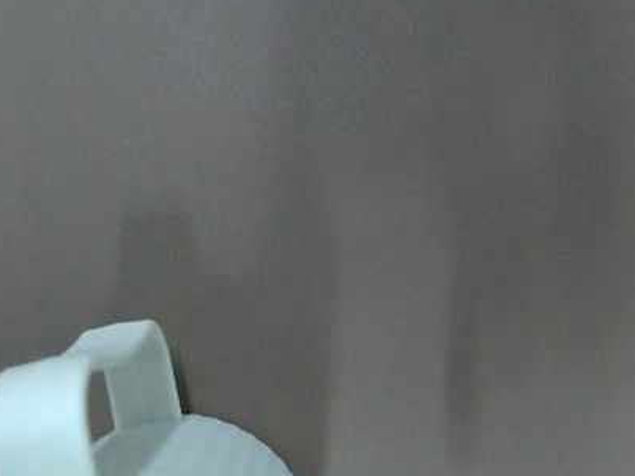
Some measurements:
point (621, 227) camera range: 21 centimetres.
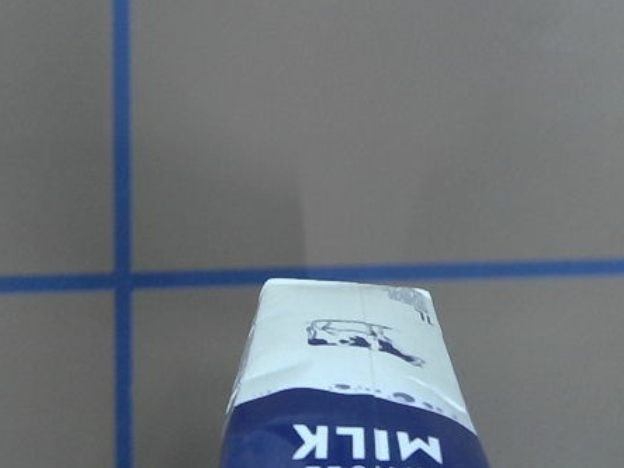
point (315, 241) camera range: 39 centimetres.
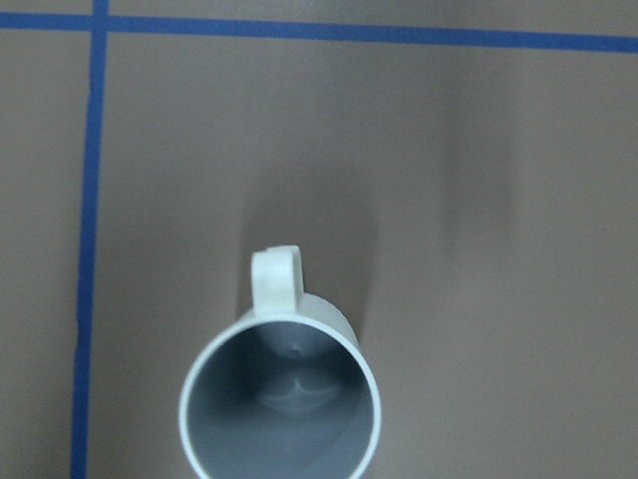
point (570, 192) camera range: 29 centimetres.
